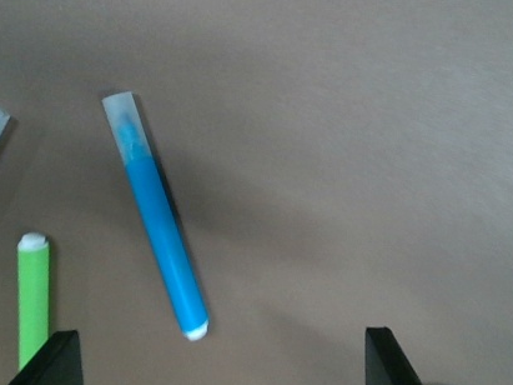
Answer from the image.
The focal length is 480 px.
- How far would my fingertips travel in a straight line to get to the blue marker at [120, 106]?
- ~12.8 cm.
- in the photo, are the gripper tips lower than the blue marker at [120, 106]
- Yes.
